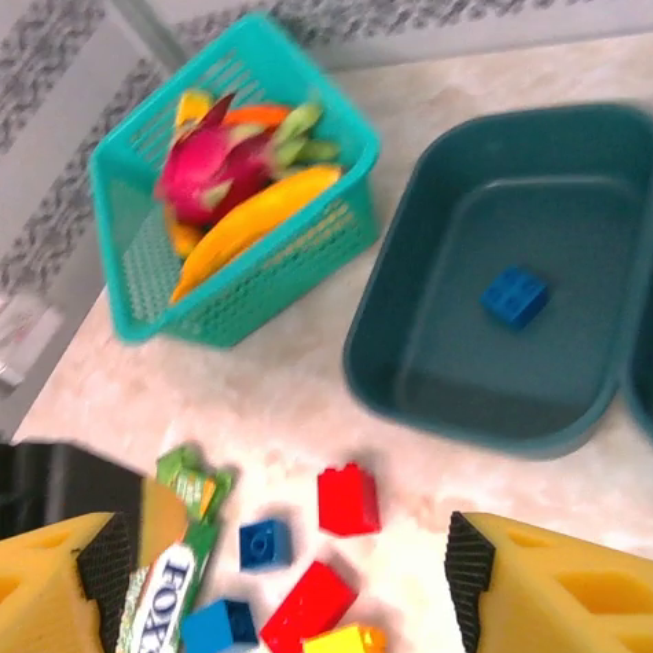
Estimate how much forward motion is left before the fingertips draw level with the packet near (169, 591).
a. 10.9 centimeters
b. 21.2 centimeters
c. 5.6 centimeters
b.
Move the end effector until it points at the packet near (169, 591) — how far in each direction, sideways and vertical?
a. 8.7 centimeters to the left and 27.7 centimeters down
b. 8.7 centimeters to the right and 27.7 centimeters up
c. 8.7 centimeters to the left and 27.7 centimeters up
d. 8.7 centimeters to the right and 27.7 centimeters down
a.
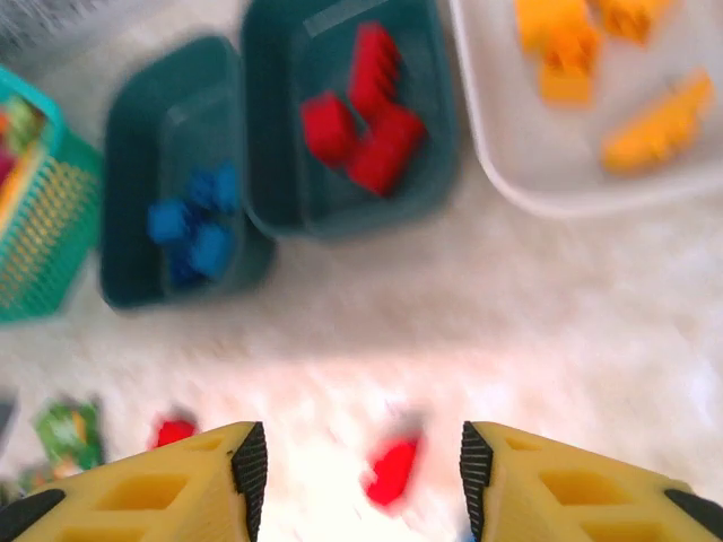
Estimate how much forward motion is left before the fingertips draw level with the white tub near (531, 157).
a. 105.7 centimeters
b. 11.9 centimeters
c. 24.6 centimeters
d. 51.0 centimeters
c.
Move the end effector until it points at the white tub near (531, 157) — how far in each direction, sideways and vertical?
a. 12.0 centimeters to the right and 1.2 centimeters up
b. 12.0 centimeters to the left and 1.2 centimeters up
a.
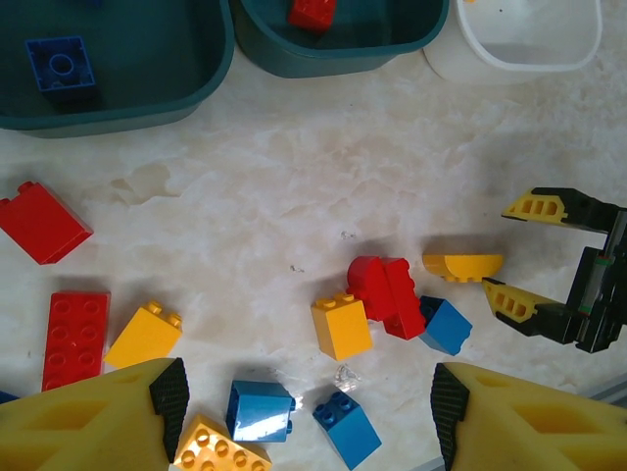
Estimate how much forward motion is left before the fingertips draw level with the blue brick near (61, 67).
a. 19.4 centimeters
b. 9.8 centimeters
a.
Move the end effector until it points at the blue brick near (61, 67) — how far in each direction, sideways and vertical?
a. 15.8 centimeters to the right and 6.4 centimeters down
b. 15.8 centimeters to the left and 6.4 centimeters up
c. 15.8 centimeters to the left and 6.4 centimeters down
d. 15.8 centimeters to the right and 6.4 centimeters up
b.
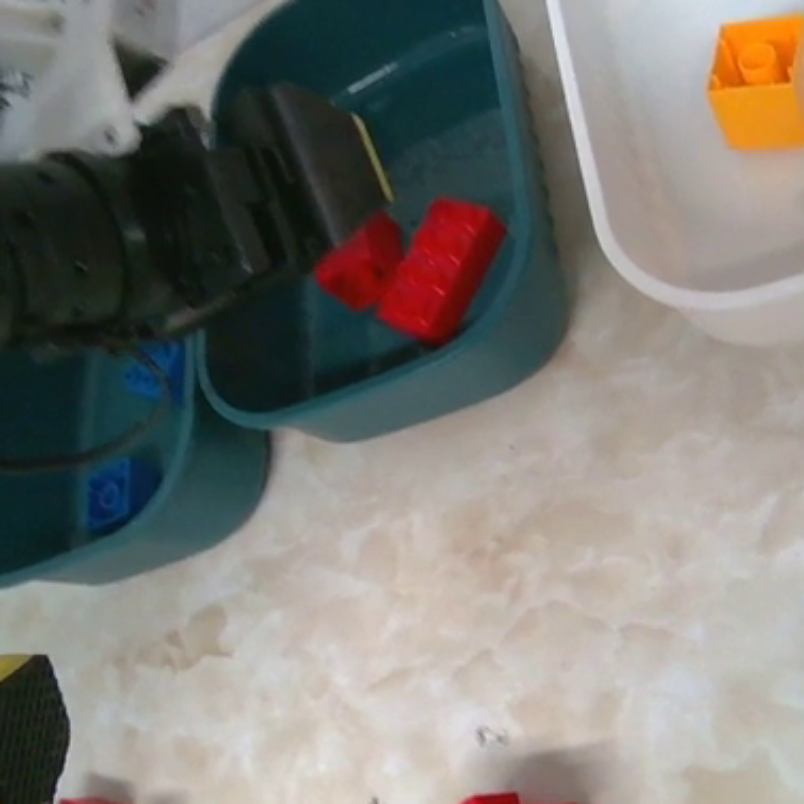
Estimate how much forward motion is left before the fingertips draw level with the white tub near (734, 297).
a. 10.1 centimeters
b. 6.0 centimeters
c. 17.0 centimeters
c.
